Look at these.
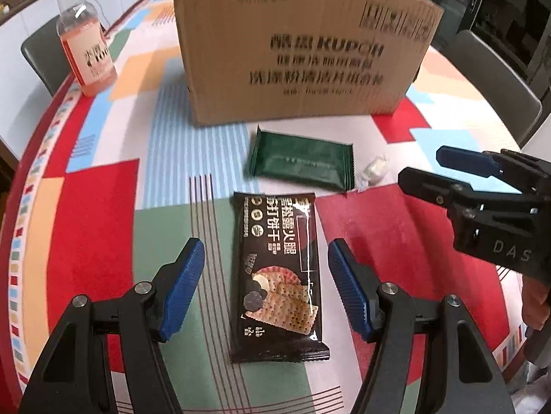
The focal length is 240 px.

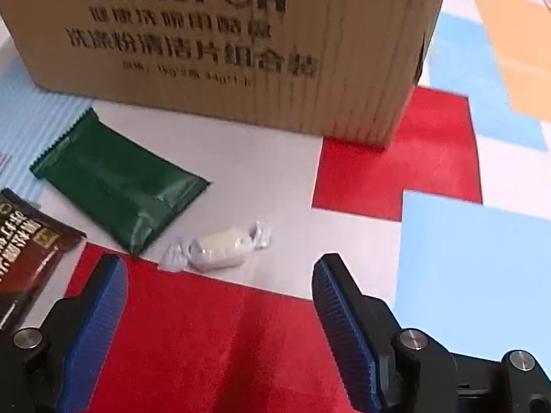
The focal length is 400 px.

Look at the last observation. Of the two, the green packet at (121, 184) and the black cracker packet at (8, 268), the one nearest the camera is the black cracker packet.
